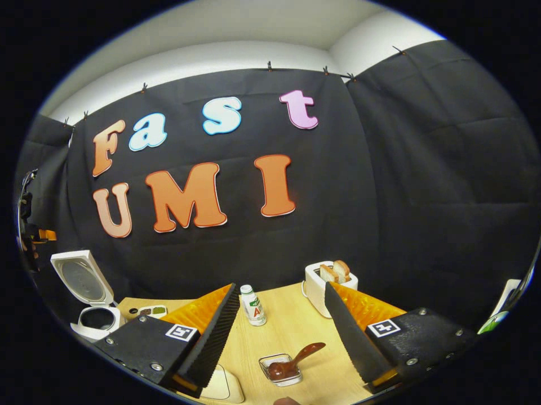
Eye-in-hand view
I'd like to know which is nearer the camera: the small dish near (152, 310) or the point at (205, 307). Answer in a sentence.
The point at (205, 307) is nearer the lens.
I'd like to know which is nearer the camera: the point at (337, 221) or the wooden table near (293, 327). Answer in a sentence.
The wooden table near (293, 327) is nearer the lens.
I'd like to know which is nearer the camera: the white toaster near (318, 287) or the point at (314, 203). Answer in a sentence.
The white toaster near (318, 287) is nearer the lens.
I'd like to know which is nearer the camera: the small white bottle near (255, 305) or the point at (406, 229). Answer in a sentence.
The small white bottle near (255, 305) is nearer the lens.
